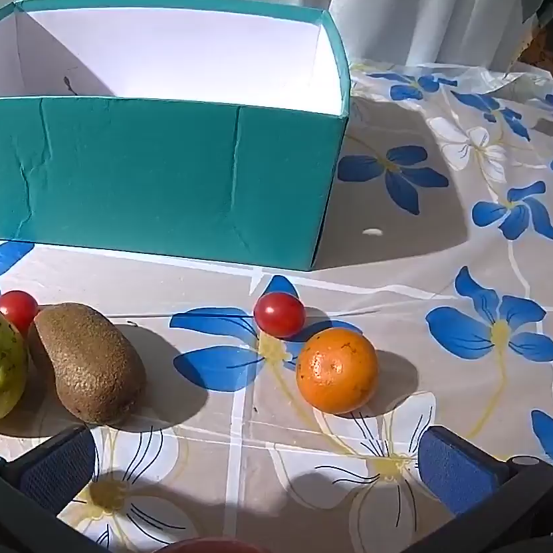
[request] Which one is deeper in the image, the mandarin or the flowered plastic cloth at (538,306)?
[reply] The flowered plastic cloth.
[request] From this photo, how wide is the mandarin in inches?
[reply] 1.6 in.
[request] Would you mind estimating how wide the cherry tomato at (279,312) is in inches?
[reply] 1.1 in.
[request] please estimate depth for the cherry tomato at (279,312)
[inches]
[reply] 10.5 in.
